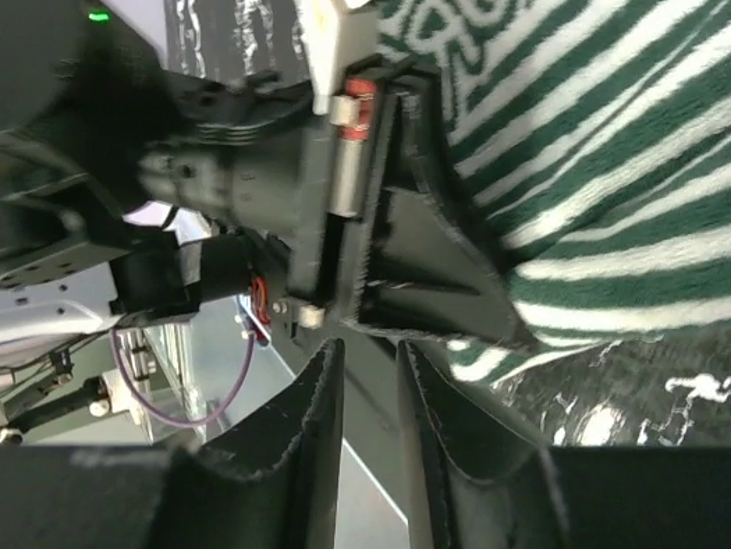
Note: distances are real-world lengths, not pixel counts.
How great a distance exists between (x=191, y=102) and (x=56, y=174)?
0.055 meters

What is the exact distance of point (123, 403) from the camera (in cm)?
150.1

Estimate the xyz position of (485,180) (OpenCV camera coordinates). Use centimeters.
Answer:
(5.6, -4.4, 25.2)

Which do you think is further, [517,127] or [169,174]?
[517,127]

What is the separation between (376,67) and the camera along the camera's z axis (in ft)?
0.629

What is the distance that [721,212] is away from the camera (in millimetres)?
161

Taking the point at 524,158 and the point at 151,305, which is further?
the point at 151,305

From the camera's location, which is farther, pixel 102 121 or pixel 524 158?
pixel 524 158

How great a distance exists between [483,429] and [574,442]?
0.676 ft

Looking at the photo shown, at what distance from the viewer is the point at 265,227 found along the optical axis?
0.720ft

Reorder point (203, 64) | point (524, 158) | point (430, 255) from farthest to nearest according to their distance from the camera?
point (203, 64), point (524, 158), point (430, 255)

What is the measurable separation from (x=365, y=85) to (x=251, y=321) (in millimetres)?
456

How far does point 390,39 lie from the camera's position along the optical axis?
10.69 inches

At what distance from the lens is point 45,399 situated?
1.432m

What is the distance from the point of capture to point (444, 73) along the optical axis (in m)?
0.258

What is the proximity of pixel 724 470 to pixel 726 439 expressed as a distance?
20.8cm

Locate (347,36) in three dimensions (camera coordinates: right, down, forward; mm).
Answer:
(-6, -74, 170)

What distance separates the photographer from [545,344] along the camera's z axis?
22.4 centimetres

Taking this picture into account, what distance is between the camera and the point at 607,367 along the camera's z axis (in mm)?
238

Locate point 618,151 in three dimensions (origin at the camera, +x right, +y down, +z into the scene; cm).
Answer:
(9.0, -4.4, 19.1)

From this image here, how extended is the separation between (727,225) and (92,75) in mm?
190

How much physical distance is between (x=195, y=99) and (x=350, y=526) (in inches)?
16.81

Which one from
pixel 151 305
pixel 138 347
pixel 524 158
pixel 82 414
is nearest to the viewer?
pixel 524 158
